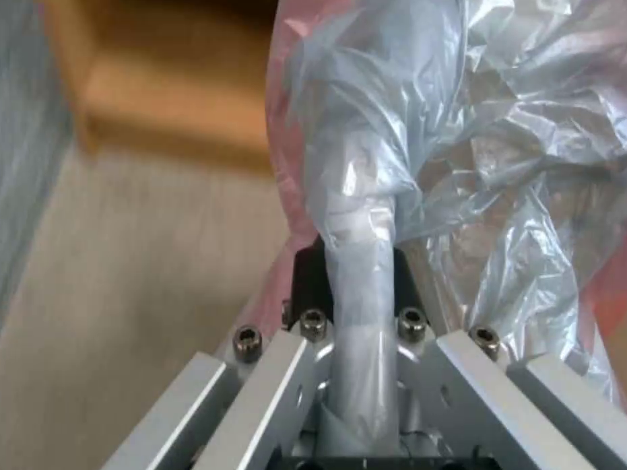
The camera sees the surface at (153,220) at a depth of 39.3 centimeters.
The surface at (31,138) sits 39.4 centimeters from the camera.
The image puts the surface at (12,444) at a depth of 27.9 centimeters.
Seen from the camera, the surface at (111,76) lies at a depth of 37.8 centimeters.
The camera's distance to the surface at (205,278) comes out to 38.5 centimeters.
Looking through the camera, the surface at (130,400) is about 31.7 centimeters away.
